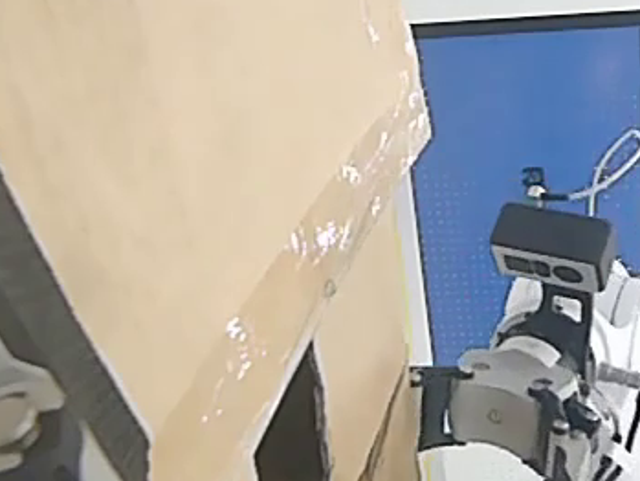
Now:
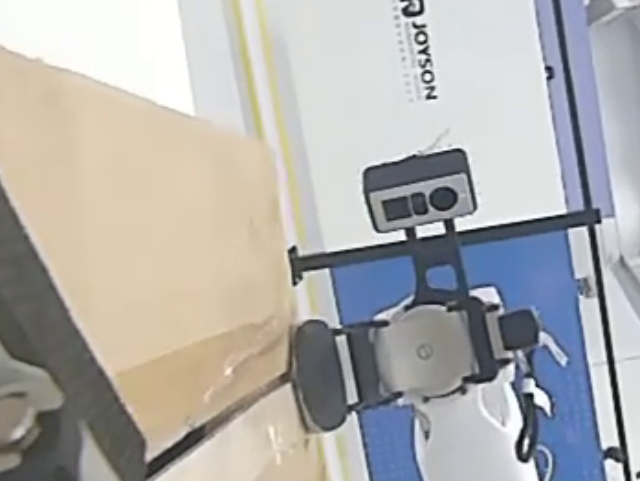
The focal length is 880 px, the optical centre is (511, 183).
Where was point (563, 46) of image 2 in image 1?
out of view
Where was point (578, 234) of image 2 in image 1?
out of view
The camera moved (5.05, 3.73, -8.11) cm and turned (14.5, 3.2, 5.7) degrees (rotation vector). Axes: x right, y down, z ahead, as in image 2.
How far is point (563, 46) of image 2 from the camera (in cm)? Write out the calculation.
Match in image 1: out of view, so can't triangulate
Depth ≈ 318.8 cm
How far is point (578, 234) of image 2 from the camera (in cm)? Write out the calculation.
Match in image 1: out of view, so can't triangulate
Depth ≈ 330.3 cm
